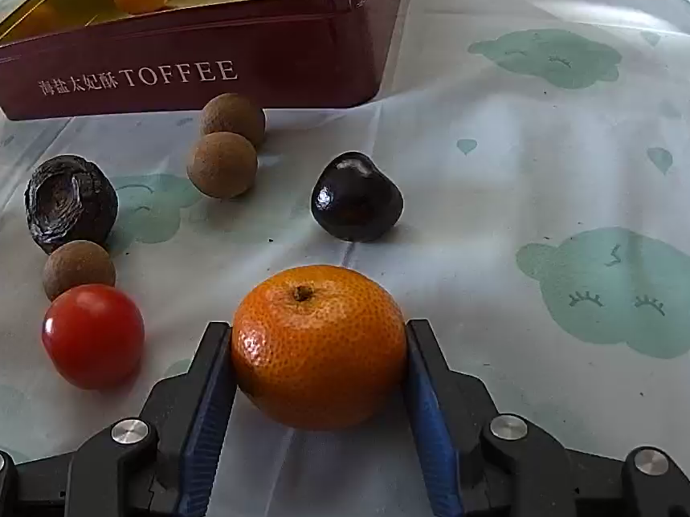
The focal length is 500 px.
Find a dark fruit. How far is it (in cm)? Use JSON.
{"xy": [354, 199], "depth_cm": 14.3}
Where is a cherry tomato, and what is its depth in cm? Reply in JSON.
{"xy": [91, 333], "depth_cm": 12.1}
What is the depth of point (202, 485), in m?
0.076
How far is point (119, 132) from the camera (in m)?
0.223
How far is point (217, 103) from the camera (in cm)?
18.3
